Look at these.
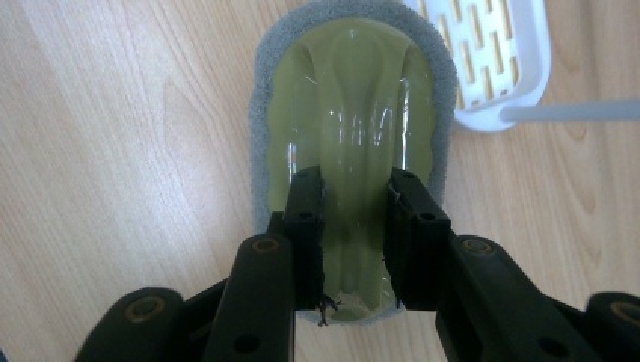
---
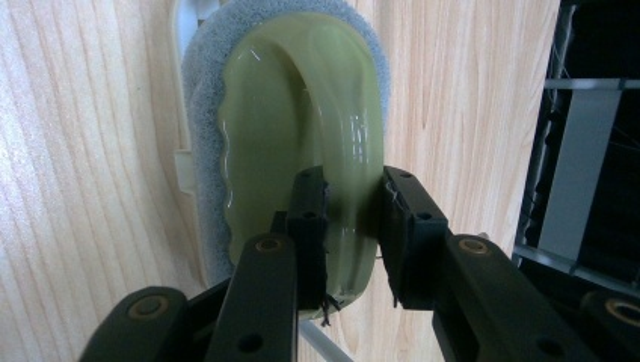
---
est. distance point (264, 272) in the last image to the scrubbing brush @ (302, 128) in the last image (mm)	52
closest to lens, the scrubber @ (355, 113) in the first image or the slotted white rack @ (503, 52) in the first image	scrubber
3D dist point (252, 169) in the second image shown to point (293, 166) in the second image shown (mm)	14
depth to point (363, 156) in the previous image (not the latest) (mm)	93
